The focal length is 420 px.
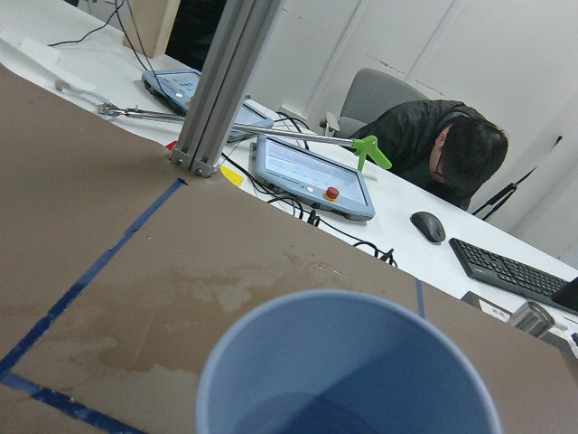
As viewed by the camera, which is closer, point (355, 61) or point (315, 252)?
point (315, 252)

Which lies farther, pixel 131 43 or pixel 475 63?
pixel 475 63

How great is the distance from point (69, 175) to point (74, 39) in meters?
0.759

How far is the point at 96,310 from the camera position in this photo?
38.5 cm

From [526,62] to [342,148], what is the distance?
5.237 ft

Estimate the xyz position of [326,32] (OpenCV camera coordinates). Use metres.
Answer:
(0.200, -1.010, 2.301)

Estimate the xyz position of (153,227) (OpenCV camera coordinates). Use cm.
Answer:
(-16.5, 1.4, 50.4)

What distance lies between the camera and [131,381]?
0.349m

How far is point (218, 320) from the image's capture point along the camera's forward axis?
1.433ft

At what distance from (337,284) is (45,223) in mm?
360

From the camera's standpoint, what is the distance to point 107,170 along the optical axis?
550 millimetres

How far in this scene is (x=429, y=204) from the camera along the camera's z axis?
126.8 centimetres

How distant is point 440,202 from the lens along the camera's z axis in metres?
1.323

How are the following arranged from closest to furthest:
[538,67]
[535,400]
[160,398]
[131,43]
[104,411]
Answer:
[104,411] < [160,398] < [535,400] < [131,43] < [538,67]

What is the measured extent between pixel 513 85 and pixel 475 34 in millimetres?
353

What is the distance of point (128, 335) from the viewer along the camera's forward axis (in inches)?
14.95

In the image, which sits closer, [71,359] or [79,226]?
[71,359]

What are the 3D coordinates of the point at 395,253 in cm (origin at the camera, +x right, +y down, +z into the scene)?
(23.5, 8.5, 93.3)

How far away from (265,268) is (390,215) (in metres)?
0.616

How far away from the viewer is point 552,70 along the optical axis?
7.270ft

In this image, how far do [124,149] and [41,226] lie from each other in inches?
7.93

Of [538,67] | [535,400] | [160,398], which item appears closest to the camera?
[160,398]

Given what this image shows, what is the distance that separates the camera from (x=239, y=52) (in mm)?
534
